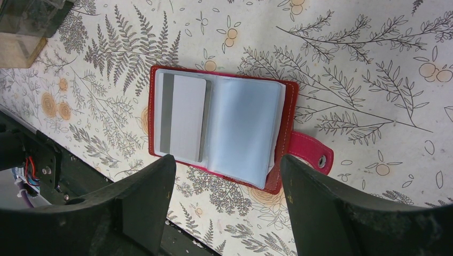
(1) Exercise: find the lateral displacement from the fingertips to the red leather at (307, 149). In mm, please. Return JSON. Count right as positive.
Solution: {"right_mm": 66}
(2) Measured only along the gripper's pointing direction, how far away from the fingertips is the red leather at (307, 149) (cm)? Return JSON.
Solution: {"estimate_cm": 3.0}
